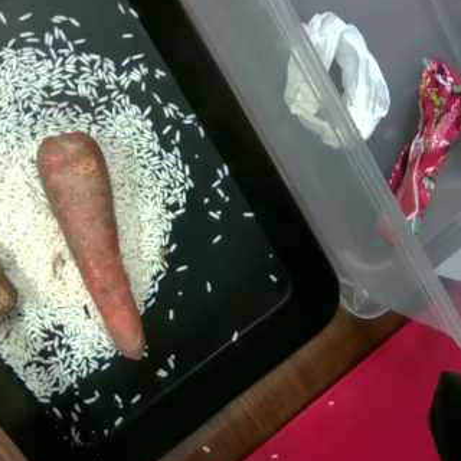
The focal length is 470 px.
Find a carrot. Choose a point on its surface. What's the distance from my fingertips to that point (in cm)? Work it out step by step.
Where the fingertips would meet: at (203, 396), depth ≈ 9.5 cm
Carrot: at (71, 159), depth ≈ 22.7 cm
Forward = object depth - fingertip depth = 22.7 - 9.5 = 13.2 cm
Right of the fingertips ≈ -6.5 cm
Down from the fingertips ≈ -6.8 cm
Distance = √(forward² + right² + down²) = √(13.2² + (-6.5)² + (-6.8)²) = 16.2 cm
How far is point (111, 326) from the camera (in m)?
0.252
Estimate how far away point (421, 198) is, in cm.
30.3
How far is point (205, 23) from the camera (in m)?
0.240
